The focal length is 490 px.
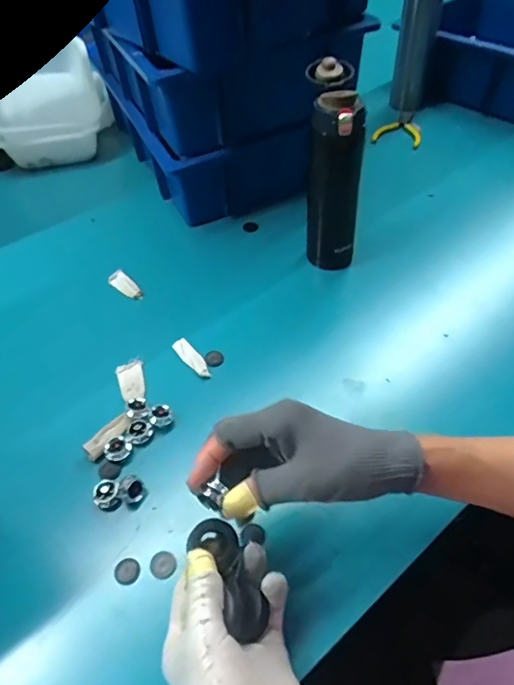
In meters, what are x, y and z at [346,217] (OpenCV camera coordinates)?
(0.109, -0.152, 0.596)

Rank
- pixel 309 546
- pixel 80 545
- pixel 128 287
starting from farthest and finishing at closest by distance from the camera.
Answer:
pixel 128 287 → pixel 80 545 → pixel 309 546

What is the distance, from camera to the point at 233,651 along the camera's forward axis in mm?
312

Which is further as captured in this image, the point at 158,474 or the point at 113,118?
the point at 113,118

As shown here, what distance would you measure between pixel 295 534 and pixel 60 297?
511 millimetres

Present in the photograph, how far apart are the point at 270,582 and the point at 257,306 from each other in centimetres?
47.2

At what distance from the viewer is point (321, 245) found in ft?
2.048

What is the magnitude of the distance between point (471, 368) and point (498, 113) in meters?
0.856

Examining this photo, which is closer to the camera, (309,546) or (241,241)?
(309,546)

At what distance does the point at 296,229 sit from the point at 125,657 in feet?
1.754

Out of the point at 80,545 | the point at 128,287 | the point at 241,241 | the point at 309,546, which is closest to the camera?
the point at 309,546

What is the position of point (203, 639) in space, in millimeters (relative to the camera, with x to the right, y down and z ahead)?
(-33, 185, 306)

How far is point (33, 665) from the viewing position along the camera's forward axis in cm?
38.2

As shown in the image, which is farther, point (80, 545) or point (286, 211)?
point (286, 211)

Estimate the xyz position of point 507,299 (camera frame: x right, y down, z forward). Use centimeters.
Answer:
(67.4, -11.7, 132.0)

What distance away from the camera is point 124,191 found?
773 mm

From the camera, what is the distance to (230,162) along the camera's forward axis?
0.657 m

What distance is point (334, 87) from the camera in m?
0.517

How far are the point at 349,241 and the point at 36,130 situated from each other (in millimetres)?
561

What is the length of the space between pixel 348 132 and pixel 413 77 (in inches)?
17.38

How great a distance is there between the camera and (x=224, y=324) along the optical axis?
30.96 inches

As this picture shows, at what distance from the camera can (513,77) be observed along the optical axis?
29.91 inches

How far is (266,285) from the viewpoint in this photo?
0.746 metres
